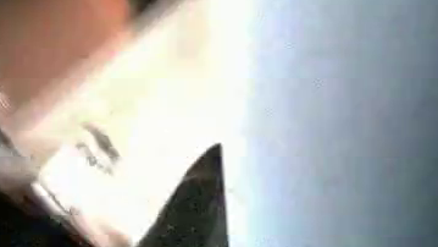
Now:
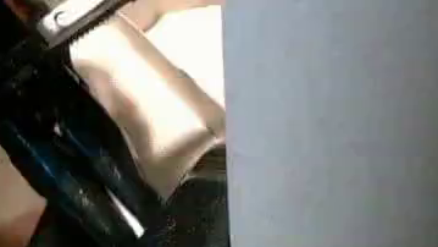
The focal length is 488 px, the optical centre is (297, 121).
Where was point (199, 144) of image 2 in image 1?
out of view
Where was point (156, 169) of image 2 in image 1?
out of view
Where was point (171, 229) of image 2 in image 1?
on the gripper
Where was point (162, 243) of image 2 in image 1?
on the gripper
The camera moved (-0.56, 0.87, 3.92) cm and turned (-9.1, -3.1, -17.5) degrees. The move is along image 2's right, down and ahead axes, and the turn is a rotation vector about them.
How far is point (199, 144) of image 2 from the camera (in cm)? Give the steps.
Same point in image 1: out of view, so can't triangulate
Estimated depth ≈ 27.0 cm
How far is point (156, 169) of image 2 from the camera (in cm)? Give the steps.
Same point in image 1: out of view, so can't triangulate
Estimated depth ≈ 26.3 cm
